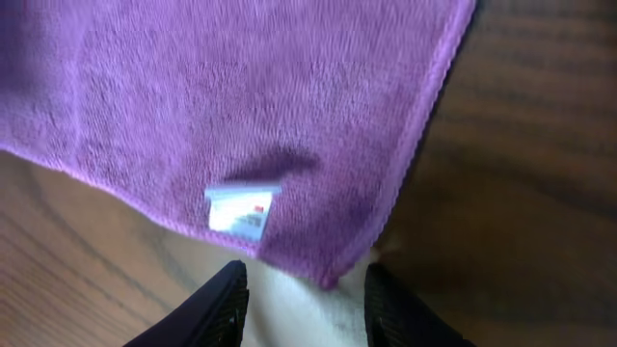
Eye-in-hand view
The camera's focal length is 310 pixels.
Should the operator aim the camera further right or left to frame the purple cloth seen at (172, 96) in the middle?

Left.

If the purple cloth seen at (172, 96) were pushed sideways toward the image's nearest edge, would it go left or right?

Left.

